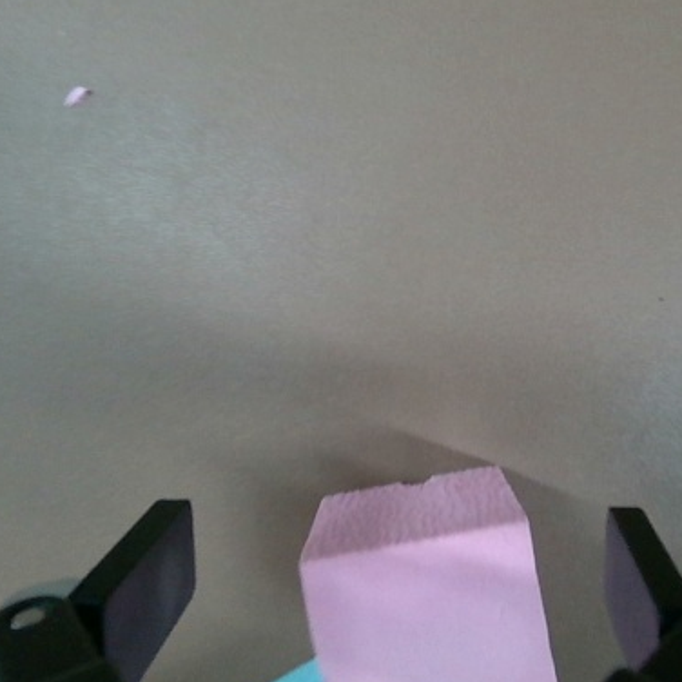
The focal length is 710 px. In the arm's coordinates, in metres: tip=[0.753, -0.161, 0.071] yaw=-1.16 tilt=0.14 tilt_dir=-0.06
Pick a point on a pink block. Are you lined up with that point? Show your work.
Pink block: pixel (421, 586)
Spot straight below the gripper: (400, 470)
Error right in the image ≈ 0.005 m
Error up in the image ≈ -0.015 m
Image right, in the arm's axes = (cos(yaw), sin(yaw)) = (cos(-1.16), sin(-1.16)) = (0.399, -0.917)
Image up, in the arm's axes = (-sin(yaw), cos(yaw)) = (0.917, 0.399)
Move = error right · image right + error up · image up = 0.005 · (0.399, -0.917) + (-0.015) · (0.917, 0.399) = (-0.012, -0.011) m
New position = tip + move = (0.753, -0.161) + (-0.012, -0.011) = (0.741, -0.172) m
Length of the move = √((-0.012)² + (-0.011)²) = 0.016 m
Lined up (within 0.02 m)? 0.016 < 0.02, so yes
